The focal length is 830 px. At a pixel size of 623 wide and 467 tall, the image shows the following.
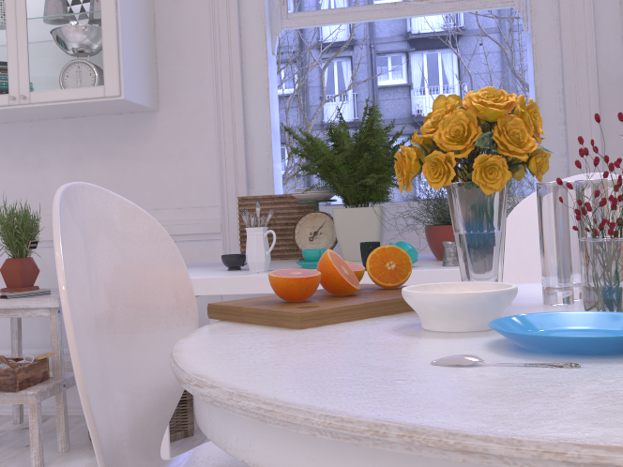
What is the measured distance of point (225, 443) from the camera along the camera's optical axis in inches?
32.9

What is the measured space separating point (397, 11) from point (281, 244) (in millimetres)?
1096

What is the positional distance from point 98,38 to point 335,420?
2.61 meters

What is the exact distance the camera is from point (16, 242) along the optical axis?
2954 mm

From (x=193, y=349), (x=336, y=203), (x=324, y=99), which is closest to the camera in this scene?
(x=193, y=349)

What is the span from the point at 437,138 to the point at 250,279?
1109 mm

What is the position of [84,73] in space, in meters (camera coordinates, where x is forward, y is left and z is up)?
(3.00, 0.84, 0.59)

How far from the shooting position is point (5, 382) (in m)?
2.66

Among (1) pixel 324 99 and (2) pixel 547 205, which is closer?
(2) pixel 547 205

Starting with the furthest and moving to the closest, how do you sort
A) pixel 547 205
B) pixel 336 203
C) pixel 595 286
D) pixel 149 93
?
pixel 336 203 → pixel 149 93 → pixel 547 205 → pixel 595 286

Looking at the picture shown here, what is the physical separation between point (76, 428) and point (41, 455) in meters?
0.51

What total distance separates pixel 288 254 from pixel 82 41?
1094 millimetres

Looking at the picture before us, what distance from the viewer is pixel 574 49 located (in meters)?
3.12

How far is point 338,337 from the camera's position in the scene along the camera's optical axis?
106 centimetres

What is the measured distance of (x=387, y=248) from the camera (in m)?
1.42

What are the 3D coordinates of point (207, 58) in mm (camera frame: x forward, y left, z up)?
(3335, 421, 711)

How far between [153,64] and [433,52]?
11.8 ft

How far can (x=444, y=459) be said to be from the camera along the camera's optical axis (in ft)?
1.98

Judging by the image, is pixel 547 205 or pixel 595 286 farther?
pixel 547 205

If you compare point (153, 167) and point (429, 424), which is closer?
point (429, 424)

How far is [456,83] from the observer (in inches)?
255

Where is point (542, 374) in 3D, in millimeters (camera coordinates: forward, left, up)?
(782, -210, -128)

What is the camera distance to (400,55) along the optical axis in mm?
6524
